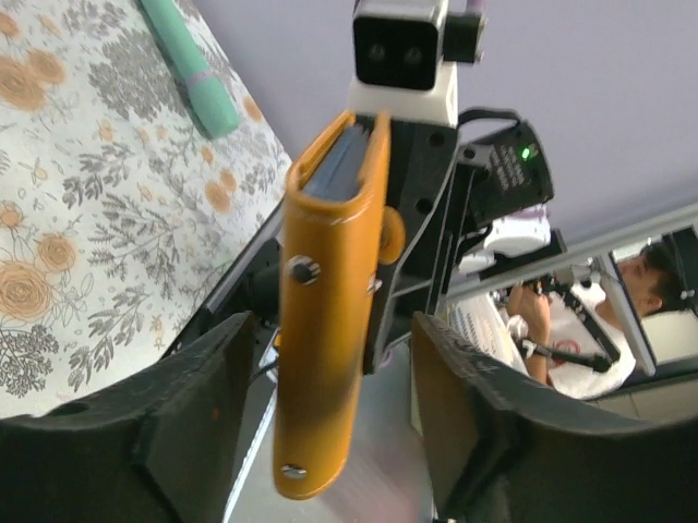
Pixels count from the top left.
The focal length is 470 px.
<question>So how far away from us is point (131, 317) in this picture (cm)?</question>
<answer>37.7</answer>
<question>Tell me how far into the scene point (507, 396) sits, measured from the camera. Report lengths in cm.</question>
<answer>8.3</answer>
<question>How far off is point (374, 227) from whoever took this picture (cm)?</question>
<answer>9.5</answer>
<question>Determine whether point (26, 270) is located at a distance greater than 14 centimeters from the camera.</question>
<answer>yes</answer>
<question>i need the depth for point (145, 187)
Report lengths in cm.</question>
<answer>44.3</answer>
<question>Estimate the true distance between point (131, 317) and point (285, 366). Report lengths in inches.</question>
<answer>12.4</answer>
